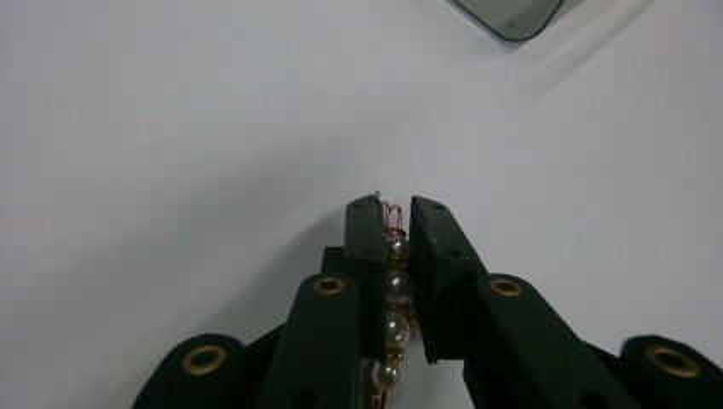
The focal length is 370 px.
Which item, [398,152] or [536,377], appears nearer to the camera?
[536,377]

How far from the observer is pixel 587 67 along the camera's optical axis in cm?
17.4

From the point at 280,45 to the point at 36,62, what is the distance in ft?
0.279

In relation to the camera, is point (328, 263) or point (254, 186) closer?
point (328, 263)

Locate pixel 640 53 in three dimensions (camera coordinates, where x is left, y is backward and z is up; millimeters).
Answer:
(-140, -185, 76)

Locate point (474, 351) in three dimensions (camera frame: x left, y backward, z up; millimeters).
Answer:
(-22, -72, -29)

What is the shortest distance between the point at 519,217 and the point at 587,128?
60mm

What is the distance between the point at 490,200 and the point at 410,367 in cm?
7.0

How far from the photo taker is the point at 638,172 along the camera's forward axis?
0.150 meters

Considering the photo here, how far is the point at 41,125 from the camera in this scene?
11.9cm

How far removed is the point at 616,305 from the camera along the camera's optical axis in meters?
0.124

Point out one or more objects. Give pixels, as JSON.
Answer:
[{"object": "short pearl strand", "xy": [393, 290]}]

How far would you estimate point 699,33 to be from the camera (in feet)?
0.656

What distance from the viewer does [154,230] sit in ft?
0.363

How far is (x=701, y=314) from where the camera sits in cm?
12.7

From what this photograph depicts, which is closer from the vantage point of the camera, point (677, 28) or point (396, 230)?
point (396, 230)

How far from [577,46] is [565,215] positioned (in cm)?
9.7

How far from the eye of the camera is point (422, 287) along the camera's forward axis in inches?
3.33
